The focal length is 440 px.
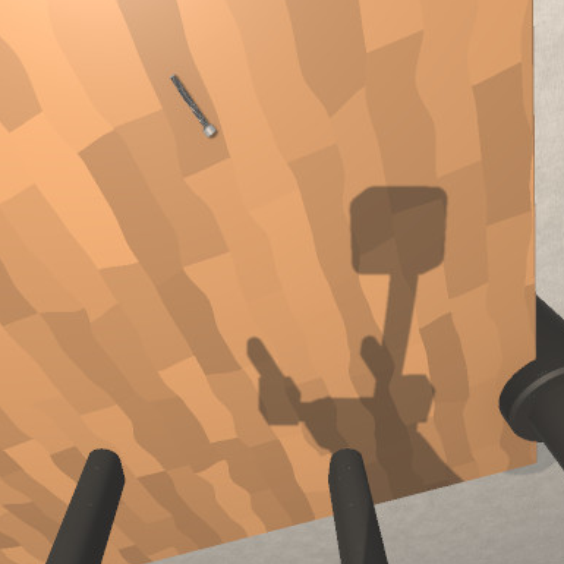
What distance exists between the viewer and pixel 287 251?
29.0 centimetres

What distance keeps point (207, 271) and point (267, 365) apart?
92 millimetres

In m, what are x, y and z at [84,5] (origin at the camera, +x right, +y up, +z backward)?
(-0.093, 0.129, -0.217)

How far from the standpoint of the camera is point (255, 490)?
0.41 metres

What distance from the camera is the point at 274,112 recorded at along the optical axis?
0.817 feet

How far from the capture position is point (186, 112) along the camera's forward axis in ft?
0.80

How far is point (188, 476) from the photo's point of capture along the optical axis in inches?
15.46

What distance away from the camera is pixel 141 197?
26.3 centimetres

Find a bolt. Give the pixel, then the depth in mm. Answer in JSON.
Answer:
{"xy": [194, 107], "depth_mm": 239}

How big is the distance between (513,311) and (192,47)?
0.897 ft

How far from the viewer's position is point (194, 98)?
24.1 cm

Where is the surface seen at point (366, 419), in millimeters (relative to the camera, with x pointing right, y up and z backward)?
(73, -118, -376)

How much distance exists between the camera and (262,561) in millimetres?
1895
